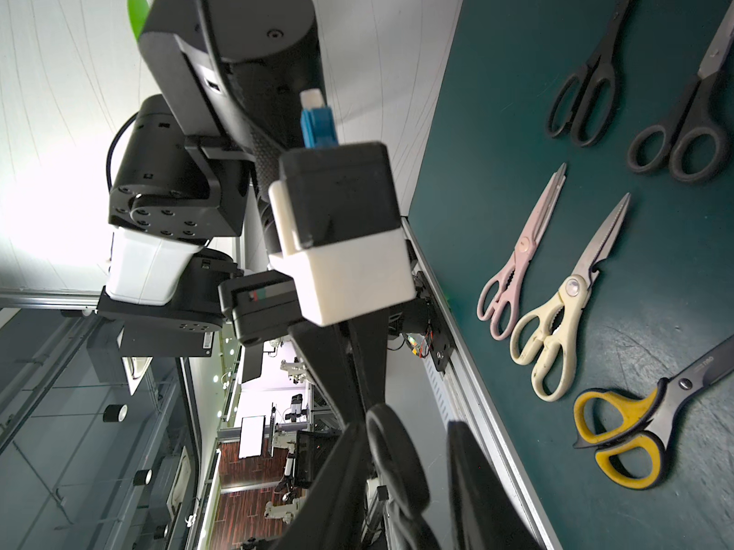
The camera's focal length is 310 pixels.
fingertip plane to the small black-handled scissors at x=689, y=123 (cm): 16.6
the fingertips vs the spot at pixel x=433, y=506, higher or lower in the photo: higher
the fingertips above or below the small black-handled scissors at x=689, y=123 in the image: below
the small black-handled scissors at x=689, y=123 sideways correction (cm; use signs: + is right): +19.8
